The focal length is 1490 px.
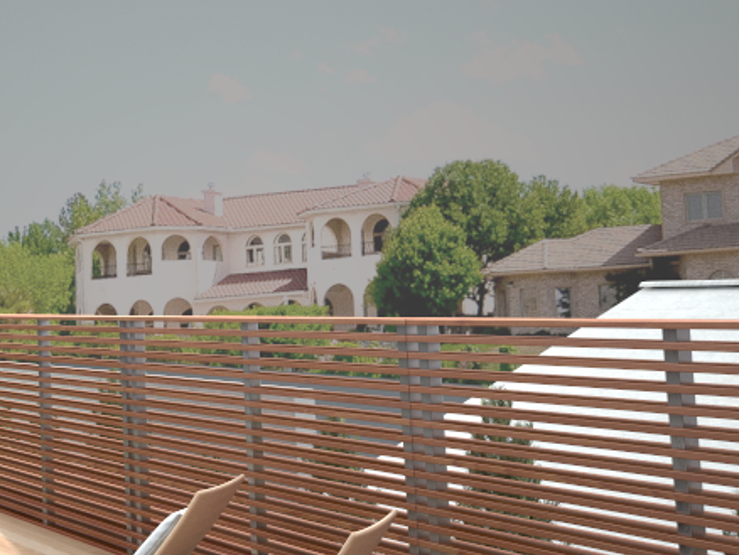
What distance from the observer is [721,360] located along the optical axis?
1575cm

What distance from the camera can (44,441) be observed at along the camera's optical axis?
1235 cm

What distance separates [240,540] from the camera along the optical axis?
9475 millimetres

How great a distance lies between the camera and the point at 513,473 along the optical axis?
7.17 meters

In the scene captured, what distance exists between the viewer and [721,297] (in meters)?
17.6

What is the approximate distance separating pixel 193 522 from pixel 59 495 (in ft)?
13.4

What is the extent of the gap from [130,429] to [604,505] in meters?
5.13

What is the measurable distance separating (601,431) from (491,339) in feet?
26.8

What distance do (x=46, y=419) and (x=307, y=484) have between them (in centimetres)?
435

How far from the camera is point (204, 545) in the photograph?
989cm

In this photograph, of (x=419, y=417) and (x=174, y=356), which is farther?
(x=174, y=356)

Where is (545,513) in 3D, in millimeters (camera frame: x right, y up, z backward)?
(776, -1046, -6989)

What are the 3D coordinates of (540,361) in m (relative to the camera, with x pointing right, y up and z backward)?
(0.76, -0.37, -6.96)

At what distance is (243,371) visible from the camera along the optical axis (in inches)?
371

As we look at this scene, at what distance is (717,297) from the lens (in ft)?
57.7

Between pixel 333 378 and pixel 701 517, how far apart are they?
282 centimetres

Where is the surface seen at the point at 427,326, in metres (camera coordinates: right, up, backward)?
(0.29, -0.24, -7.76)

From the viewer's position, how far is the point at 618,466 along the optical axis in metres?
6.57

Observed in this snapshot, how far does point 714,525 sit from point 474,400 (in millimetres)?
11246
